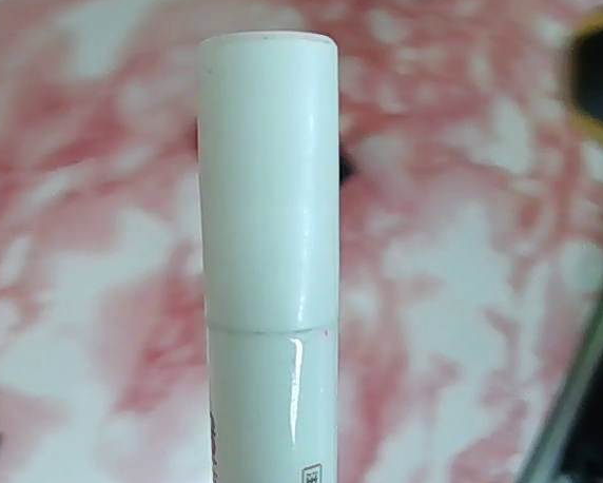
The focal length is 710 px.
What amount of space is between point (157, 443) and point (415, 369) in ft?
0.411

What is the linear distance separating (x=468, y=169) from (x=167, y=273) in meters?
0.178

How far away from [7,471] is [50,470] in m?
0.015

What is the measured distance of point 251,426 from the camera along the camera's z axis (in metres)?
0.075

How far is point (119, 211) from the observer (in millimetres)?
253

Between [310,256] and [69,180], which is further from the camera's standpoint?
[69,180]

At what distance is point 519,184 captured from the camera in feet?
1.261

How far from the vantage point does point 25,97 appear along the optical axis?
24.1 centimetres

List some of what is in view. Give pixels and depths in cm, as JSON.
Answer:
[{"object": "white marker", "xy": [274, 448], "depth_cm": 7.5}]

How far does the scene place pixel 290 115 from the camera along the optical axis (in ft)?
0.235

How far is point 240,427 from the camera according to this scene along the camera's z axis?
7.6 cm

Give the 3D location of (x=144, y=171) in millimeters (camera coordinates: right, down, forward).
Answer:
(-58, -26, 261)

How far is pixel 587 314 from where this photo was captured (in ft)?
1.299

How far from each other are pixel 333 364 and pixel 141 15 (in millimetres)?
233

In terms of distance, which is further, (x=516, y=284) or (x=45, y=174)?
(x=516, y=284)

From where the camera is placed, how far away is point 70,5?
0.259 metres

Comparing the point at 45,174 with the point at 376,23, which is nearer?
the point at 45,174

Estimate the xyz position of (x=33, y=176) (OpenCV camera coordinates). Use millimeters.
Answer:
(-93, -23, 236)
